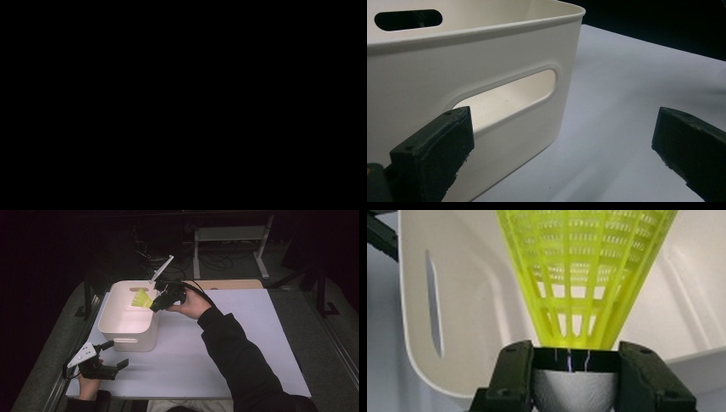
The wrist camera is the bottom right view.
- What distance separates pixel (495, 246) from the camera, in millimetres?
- Approximately 332 mm.
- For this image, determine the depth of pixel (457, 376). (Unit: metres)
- Depth: 0.228 m.
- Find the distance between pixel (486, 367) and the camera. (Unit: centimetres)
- It's roughly 30.5 cm from the lens.
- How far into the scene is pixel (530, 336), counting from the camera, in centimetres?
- That's 32.4 cm.
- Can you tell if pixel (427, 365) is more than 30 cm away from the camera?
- no
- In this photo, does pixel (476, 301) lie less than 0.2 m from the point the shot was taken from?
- no
